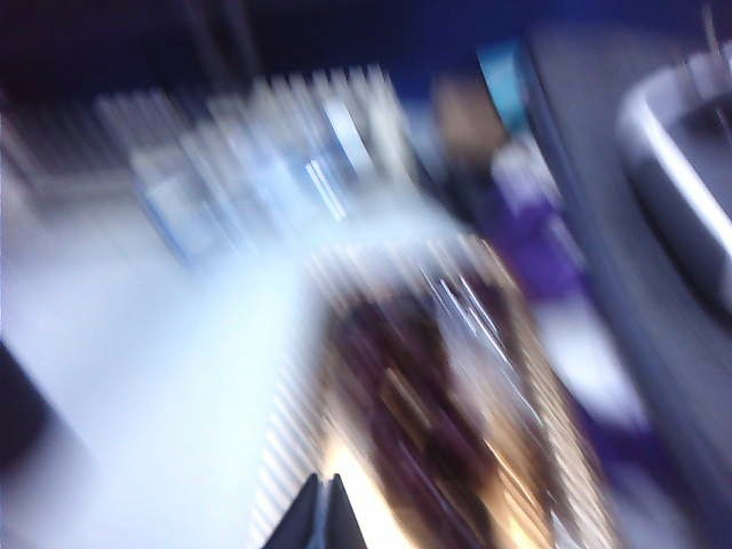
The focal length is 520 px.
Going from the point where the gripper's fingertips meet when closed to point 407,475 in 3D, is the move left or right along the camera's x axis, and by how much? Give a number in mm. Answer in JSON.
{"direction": "right", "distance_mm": 26}

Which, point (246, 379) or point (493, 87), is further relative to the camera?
point (493, 87)

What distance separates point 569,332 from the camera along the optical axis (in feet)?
0.913

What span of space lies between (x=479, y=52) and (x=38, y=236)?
503 mm

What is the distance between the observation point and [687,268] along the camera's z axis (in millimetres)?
240

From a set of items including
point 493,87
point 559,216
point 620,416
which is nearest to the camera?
point 620,416

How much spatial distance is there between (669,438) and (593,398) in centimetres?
4.6

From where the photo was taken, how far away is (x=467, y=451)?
0.255m

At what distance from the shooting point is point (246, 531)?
0.256 metres

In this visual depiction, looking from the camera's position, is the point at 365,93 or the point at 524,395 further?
the point at 365,93

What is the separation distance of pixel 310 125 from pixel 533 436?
38.4cm

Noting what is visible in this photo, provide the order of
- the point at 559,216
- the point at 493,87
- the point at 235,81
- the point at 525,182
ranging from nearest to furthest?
the point at 559,216 < the point at 525,182 < the point at 493,87 < the point at 235,81

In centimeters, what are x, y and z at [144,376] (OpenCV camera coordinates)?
(-15.2, 7.0, 34.9)

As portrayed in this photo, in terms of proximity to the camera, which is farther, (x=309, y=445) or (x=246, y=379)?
(x=246, y=379)

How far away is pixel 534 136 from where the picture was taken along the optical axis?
1.227 ft

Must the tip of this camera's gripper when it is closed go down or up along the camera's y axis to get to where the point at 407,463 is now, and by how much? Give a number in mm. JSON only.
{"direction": "down", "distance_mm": 57}

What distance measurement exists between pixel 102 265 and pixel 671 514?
0.455 meters

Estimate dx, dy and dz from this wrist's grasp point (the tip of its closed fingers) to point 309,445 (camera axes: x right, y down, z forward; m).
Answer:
(-0.023, 0.051, 0.171)

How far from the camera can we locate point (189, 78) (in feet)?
2.047

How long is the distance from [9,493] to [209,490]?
0.111 meters

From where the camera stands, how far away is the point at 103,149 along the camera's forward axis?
545 mm

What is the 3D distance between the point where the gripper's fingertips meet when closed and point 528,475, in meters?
0.178

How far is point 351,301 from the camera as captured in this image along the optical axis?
1.125ft

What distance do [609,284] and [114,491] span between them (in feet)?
0.923

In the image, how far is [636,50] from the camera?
0.397m

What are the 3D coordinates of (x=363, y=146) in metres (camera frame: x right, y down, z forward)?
(-0.009, -0.119, 0.491)

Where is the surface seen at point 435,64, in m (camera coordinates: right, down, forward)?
(0.072, -0.241, 0.604)
